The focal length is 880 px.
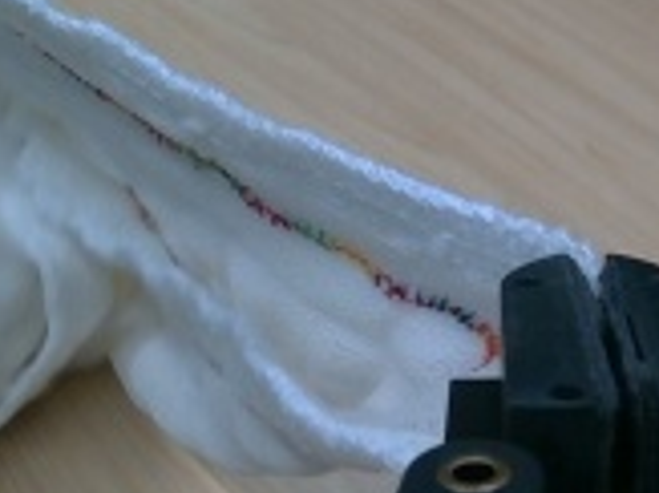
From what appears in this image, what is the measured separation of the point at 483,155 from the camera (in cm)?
41.4

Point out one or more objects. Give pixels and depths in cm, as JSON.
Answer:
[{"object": "cloth", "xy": [26, 224], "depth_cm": 23.7}]

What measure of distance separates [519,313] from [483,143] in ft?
1.12

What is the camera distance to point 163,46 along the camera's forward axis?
472 millimetres

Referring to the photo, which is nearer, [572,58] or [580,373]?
[580,373]

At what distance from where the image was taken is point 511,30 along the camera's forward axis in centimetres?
49.6

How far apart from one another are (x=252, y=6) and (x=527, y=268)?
0.43 metres

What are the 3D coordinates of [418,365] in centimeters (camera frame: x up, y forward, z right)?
(-2.1, 15.4, 1.6)

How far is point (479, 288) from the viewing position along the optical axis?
5.06 inches

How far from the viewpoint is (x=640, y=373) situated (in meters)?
0.08

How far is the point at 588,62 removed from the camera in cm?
47.6

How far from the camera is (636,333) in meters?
0.08

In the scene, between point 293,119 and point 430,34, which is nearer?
point 293,119

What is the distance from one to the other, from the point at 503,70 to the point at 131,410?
266 millimetres

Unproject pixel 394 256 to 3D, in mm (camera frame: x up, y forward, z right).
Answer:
(-2, 141, 11)

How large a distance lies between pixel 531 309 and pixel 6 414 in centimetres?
21.2

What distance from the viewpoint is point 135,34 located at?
479mm
